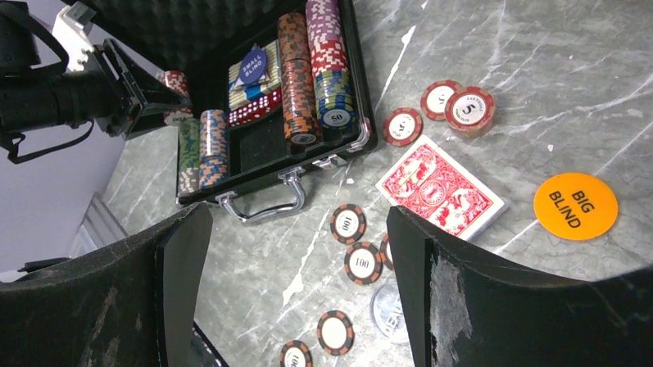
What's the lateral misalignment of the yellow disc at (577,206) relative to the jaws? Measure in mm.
right by 195 millimetres
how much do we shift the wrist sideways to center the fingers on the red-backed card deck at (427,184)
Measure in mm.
right by 104 millimetres
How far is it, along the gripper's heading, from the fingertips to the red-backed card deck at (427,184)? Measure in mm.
104 millimetres
